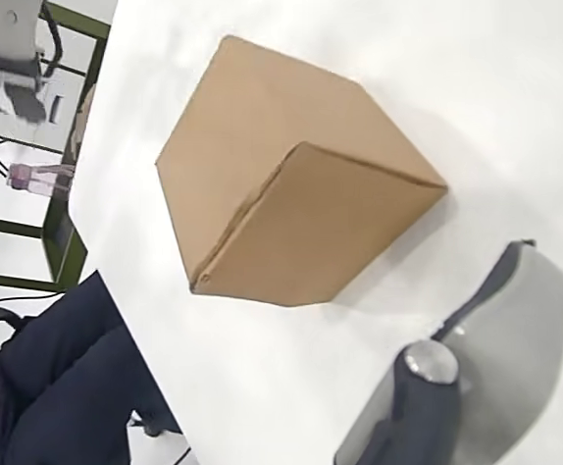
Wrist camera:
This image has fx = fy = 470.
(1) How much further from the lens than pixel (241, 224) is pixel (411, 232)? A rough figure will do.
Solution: 4cm
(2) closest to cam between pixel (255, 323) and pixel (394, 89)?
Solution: Pixel (394, 89)
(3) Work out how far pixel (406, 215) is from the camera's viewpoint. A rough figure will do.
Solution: 21cm
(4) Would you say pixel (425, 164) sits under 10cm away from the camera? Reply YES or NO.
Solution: NO
